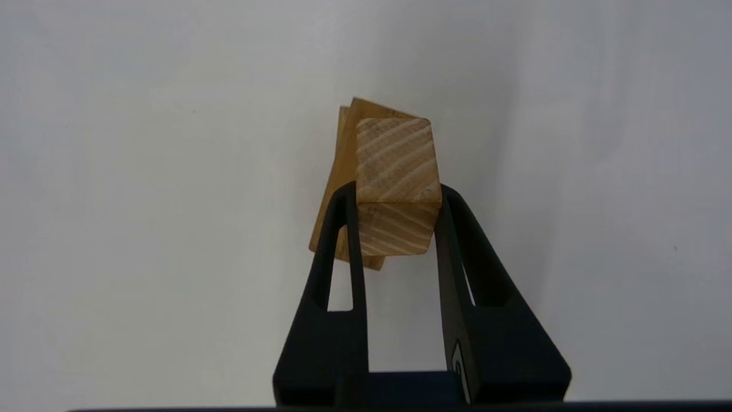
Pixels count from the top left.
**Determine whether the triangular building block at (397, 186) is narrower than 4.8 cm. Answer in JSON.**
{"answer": true}

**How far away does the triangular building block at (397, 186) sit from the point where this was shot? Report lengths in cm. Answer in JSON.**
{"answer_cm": 11.0}

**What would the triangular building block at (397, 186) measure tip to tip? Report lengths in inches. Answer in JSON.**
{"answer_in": 1.9}

